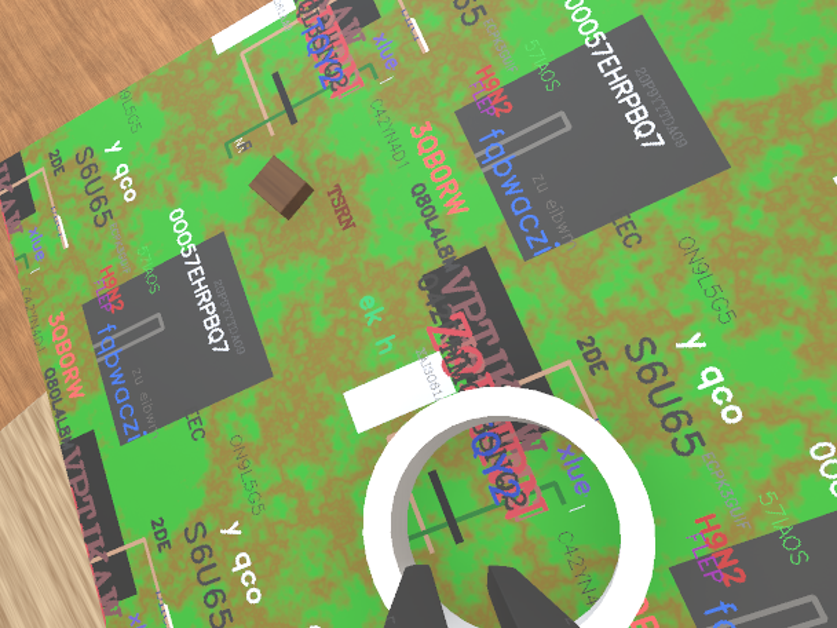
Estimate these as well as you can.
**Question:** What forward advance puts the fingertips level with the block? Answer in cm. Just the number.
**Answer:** 24.5

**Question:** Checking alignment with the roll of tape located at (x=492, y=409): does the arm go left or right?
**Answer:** right

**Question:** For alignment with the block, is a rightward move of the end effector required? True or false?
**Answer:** false

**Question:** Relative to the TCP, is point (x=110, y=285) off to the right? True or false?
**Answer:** false

